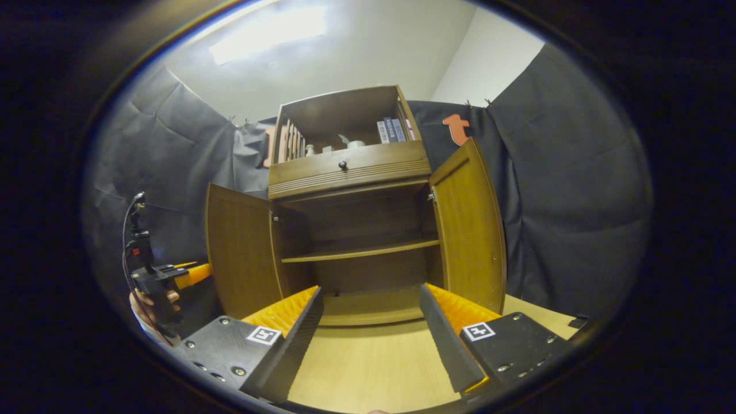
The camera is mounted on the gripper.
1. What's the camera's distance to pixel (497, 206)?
10.0 inches
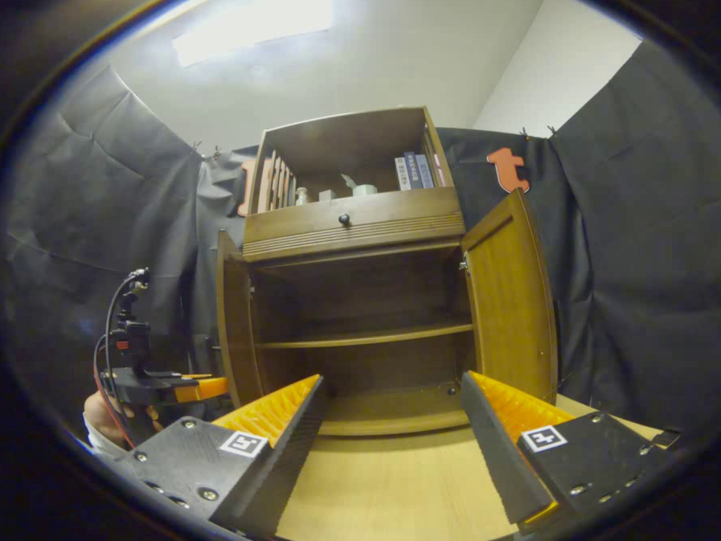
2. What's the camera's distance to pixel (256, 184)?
27.2 inches
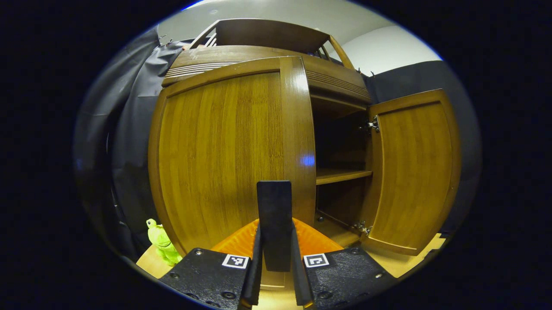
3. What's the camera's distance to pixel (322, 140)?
22.4 inches
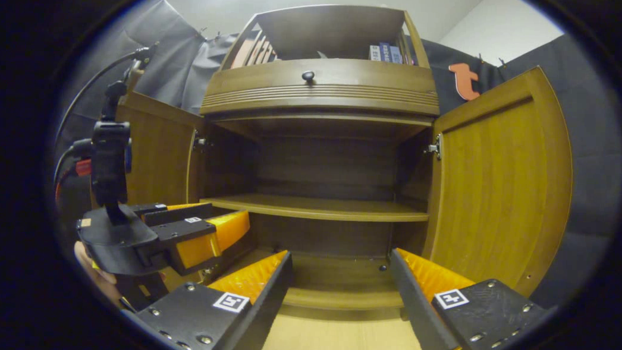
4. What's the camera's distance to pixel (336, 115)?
13.6 inches
